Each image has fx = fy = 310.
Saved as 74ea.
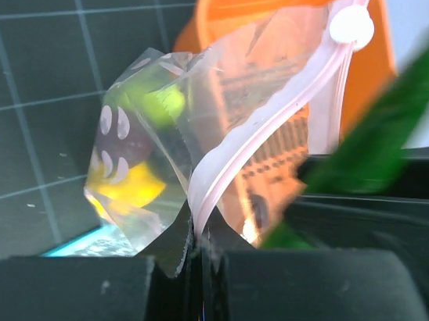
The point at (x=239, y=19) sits 48.2 cm from the camera.
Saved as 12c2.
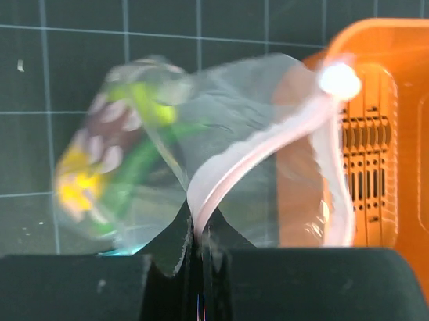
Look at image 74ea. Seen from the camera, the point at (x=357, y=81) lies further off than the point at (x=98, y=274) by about 44.4 cm.
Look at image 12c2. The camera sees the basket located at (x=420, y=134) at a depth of 51.7 cm.
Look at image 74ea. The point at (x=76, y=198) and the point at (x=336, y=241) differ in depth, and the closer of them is the point at (x=336, y=241).
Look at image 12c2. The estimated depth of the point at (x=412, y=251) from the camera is 52.1 cm.
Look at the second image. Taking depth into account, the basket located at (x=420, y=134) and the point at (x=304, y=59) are 23.2 cm apart.
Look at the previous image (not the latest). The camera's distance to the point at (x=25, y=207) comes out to 39.1 cm.
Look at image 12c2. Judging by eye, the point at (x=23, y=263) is 3.3 cm from the camera.
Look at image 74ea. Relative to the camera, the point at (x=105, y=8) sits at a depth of 42.1 cm.
